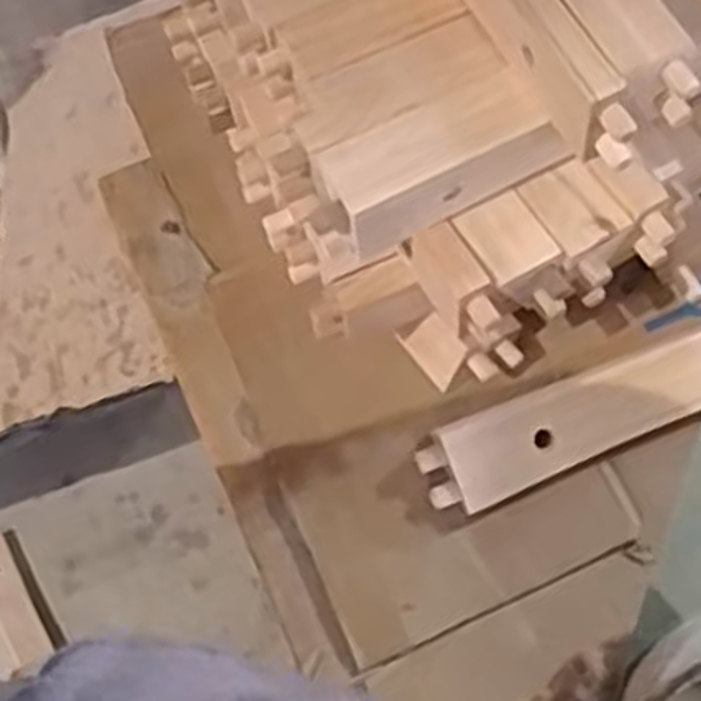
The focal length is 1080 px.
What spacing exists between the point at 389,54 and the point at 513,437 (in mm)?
185

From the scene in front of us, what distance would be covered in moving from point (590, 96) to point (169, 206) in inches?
11.19

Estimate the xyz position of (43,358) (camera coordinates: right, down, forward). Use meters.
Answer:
(-0.300, 0.007, 1.107)

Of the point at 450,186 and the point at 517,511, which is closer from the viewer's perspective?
the point at 450,186

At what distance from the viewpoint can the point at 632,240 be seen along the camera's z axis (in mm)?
474

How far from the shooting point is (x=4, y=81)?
4.328ft

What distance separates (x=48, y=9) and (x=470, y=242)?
0.987m

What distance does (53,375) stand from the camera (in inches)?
43.21

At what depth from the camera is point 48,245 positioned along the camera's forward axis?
3.754 feet

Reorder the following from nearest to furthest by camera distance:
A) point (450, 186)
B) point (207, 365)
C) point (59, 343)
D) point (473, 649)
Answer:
1. point (450, 186)
2. point (473, 649)
3. point (207, 365)
4. point (59, 343)

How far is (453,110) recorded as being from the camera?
44.3 centimetres

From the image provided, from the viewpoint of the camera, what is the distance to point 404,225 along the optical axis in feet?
1.478

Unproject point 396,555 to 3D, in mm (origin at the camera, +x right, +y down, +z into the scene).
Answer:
(22, 96, 514)

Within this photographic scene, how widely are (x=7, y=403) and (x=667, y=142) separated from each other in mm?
826

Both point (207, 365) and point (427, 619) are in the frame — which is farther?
point (207, 365)

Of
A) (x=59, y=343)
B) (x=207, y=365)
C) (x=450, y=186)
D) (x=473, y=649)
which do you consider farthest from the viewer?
(x=59, y=343)

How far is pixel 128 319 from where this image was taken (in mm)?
1064

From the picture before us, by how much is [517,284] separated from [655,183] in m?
0.076

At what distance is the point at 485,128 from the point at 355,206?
6.3 centimetres

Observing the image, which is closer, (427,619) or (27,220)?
(427,619)

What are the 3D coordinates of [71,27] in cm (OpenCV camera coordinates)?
(-32.4, -37.9, 128.6)

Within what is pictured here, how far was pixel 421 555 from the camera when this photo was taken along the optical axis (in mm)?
513

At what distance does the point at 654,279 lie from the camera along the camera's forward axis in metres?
0.556
